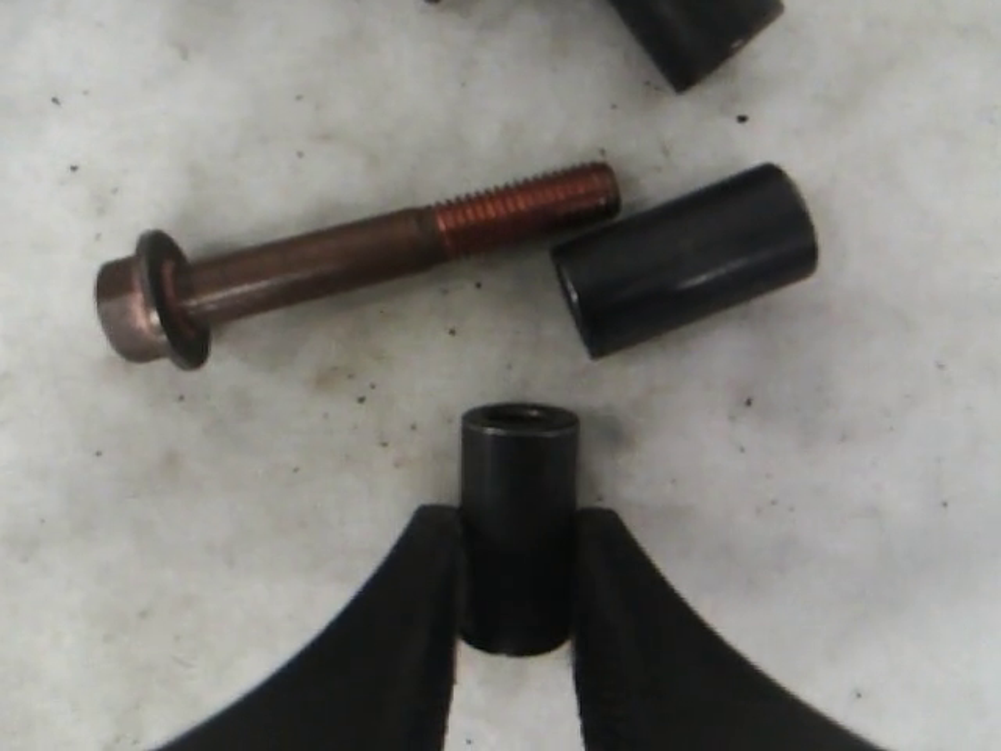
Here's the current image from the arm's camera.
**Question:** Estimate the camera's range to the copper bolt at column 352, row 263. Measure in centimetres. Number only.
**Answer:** 11.0

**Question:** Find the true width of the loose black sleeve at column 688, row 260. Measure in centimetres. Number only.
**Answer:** 1.7

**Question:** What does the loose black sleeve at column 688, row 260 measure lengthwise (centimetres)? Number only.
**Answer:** 3.4

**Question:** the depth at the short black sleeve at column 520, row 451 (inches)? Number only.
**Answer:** 4.1

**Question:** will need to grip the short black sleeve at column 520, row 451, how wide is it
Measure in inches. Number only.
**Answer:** 0.6

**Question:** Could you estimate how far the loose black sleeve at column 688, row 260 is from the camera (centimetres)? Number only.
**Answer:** 10.5

